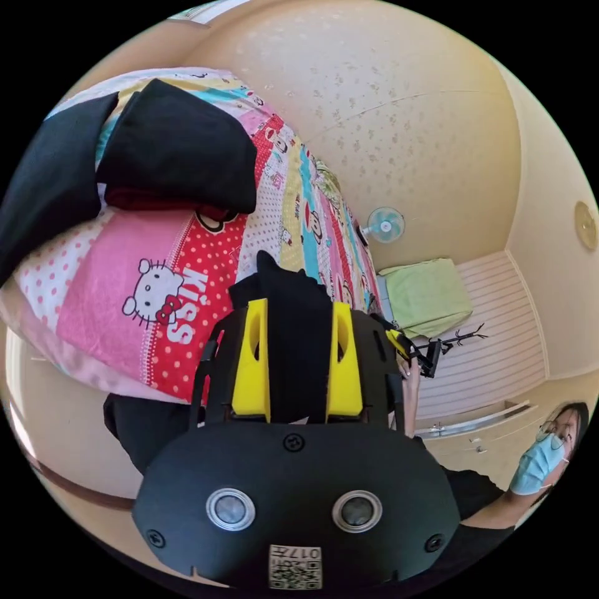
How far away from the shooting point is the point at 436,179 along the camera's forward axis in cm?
150.1

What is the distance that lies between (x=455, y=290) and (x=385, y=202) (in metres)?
2.000

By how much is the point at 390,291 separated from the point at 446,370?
6.193ft

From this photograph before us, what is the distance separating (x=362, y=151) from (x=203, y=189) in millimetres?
2014

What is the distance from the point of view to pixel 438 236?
2308 mm

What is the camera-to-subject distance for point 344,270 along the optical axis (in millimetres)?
1173

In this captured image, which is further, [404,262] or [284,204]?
[404,262]

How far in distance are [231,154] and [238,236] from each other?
0.779 feet

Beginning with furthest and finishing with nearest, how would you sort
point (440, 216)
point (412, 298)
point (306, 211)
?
1. point (412, 298)
2. point (440, 216)
3. point (306, 211)

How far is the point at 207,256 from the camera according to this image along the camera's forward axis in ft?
1.164

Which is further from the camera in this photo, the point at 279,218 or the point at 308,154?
the point at 308,154

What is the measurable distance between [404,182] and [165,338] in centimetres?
260.6

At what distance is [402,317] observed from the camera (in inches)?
106.25

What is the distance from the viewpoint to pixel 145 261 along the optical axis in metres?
0.239

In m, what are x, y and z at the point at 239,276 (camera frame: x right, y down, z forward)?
(-0.152, -0.068, 0.413)

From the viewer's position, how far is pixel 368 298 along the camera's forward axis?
1512mm

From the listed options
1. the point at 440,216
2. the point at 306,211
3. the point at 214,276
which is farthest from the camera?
the point at 440,216

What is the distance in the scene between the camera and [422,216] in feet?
6.754

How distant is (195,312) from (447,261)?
394.0 cm

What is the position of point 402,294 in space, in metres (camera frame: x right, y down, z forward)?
(1.795, -0.185, 2.844)

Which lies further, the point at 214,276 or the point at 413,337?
the point at 413,337

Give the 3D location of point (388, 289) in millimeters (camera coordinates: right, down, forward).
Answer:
(1584, -282, 3005)

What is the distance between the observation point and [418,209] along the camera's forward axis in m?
1.962
